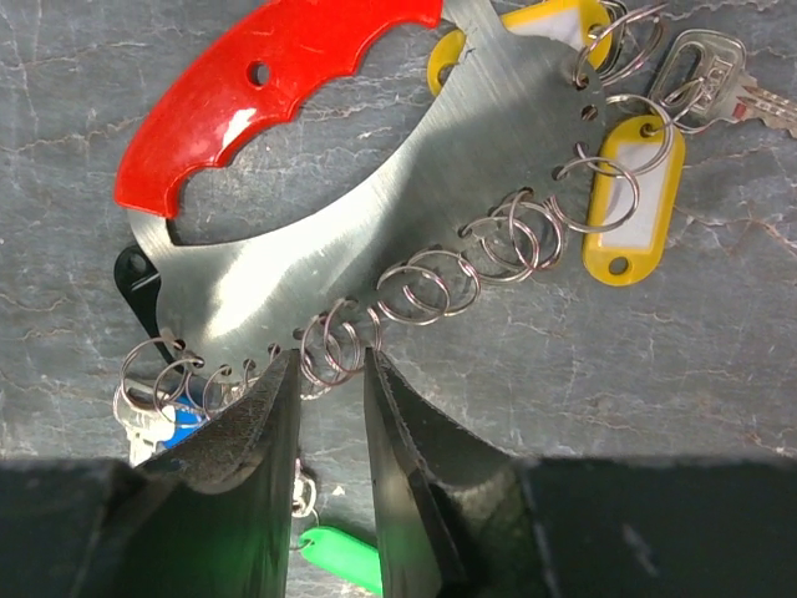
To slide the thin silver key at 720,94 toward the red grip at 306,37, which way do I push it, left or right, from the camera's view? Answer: left
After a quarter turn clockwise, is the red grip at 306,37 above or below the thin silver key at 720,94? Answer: above
